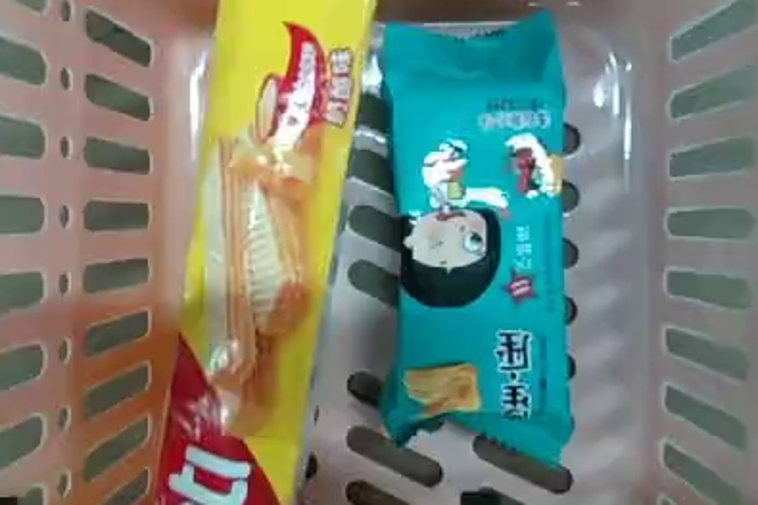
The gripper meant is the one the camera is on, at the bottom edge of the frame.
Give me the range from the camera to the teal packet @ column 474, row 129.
20.6 cm.
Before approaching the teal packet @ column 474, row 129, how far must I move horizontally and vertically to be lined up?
Right by 6.0 cm; up by 7.9 cm.
